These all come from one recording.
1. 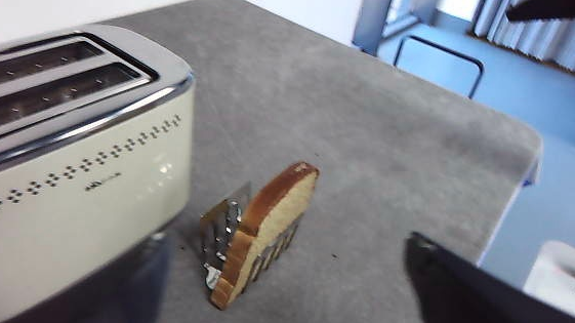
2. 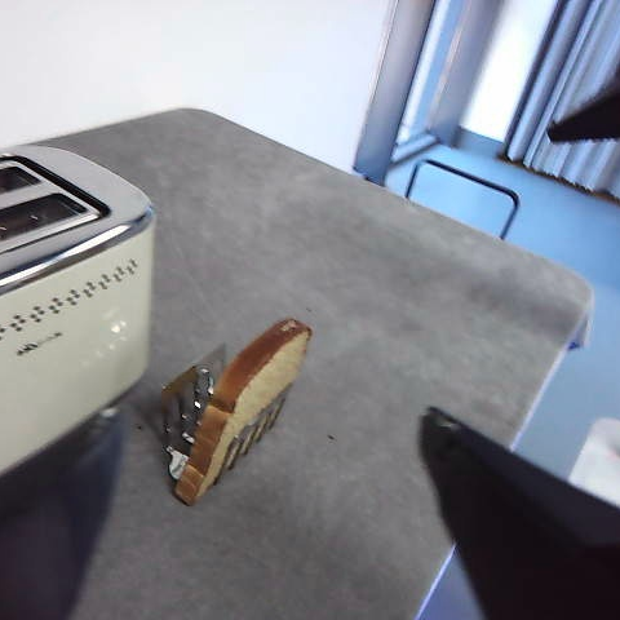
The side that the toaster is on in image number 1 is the left.
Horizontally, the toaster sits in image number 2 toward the left.
